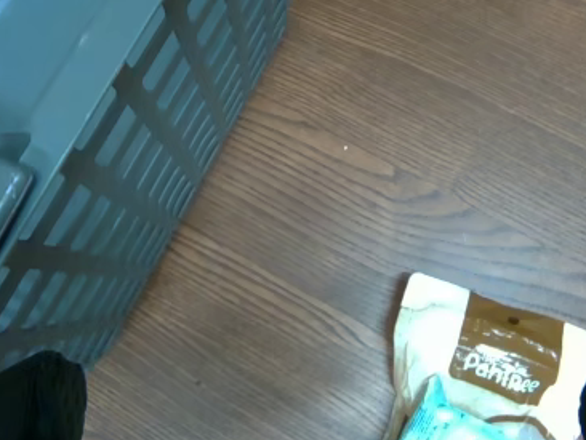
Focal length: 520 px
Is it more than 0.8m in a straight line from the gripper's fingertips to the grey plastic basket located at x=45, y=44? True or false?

False.

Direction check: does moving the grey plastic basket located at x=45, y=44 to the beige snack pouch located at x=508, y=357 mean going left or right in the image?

Right.

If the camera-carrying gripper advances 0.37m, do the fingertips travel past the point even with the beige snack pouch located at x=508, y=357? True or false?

True.

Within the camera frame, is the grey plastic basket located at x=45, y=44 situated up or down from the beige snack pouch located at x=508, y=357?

Up.

